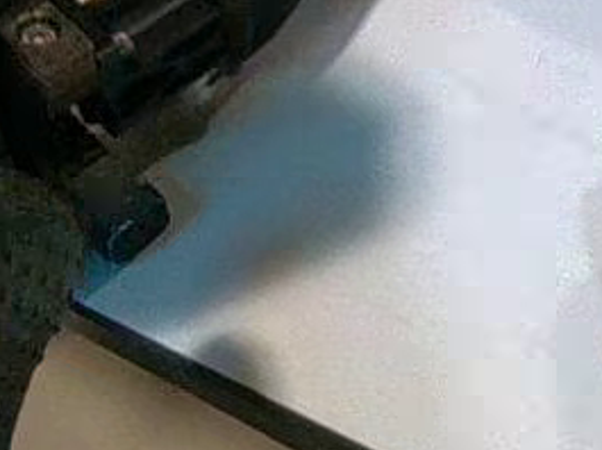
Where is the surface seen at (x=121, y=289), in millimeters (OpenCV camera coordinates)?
(-28, 10, 146)

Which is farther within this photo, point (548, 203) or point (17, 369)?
point (548, 203)

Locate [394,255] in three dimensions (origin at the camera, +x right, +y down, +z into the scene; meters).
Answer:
(0.013, 0.004, 0.134)

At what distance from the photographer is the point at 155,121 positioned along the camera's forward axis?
0.156 m

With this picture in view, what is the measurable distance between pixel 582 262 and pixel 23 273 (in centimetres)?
7.3

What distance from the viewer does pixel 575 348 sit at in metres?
0.117

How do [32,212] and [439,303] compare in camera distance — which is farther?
[439,303]

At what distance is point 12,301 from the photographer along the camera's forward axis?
0.085 m

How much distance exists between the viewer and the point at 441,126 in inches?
5.64

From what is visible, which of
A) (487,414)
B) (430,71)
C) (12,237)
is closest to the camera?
(12,237)

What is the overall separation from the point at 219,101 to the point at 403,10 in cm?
3.6

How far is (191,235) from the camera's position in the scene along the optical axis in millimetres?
146

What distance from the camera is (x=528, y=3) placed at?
0.495 ft

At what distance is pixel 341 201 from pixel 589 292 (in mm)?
39

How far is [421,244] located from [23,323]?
0.206ft

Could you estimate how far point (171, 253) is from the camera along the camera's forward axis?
0.146m

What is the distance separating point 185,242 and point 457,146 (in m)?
0.045

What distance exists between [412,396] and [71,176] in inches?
2.38

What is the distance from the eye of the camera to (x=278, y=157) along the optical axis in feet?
0.486

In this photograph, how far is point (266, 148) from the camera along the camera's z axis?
0.491 ft

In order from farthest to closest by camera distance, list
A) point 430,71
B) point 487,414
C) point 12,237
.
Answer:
1. point 430,71
2. point 487,414
3. point 12,237

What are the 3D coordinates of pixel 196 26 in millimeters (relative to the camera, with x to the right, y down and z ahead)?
(-17, -32, 145)

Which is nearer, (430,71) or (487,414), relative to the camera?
(487,414)
